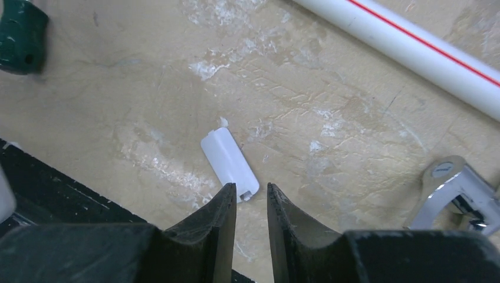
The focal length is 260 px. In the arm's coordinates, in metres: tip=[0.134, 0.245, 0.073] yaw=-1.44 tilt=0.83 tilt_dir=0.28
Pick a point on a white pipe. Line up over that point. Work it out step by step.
White pipe: pixel (421, 51)
Going straight down, the gripper lands at: (264, 177)
Gap right in the picture ≈ 0.110 m
Gap up in the picture ≈ 0.089 m
Picture right, in the arm's axes = (cos(yaw), sin(yaw)) = (cos(-1.44), sin(-1.44)) = (0.130, -0.991)
Picture up, in the arm's axes = (-sin(yaw), cos(yaw)) = (0.991, 0.130)
Move = gap right × picture right + gap up × picture up = 0.110 × (0.130, -0.991) + 0.089 × (0.991, 0.130) = (0.102, -0.097) m
Goal = tip + move = (0.134, 0.245) + (0.102, -0.097) = (0.236, 0.148) m
Distance to move = √(0.102² + (-0.097)²) = 0.141 m
Lined up to begin with (within 0.02 m)? 0.141 ≥ 0.02, so no
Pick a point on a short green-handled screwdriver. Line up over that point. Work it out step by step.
Short green-handled screwdriver: pixel (25, 20)
Going straight down, the gripper lands at: (264, 177)
Gap right in the picture ≈ -0.197 m
Gap up in the picture ≈ 0.131 m
Picture right, in the arm's axes = (cos(yaw), sin(yaw)) = (cos(-1.44), sin(-1.44)) = (0.130, -0.991)
Picture up, in the arm's axes = (-sin(yaw), cos(yaw)) = (0.991, 0.130)
Move = gap right × picture right + gap up × picture up = -0.197 × (0.130, -0.991) + 0.131 × (0.991, 0.130) = (0.104, 0.212) m
Goal = tip + move = (0.134, 0.245) + (0.104, 0.212) = (0.238, 0.457) m
Distance to move = √(0.104² + 0.212²) = 0.236 m
Lined up to begin with (within 0.02 m)? 0.236 ≥ 0.02, so no
